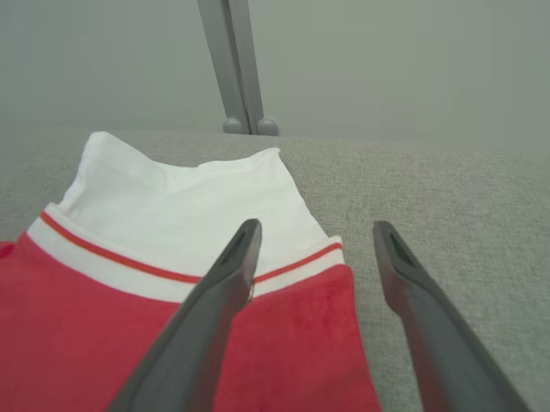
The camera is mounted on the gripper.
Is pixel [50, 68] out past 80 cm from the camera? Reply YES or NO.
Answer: NO
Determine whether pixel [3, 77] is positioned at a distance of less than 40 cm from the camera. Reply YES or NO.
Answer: NO
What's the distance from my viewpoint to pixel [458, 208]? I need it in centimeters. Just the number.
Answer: 16.0
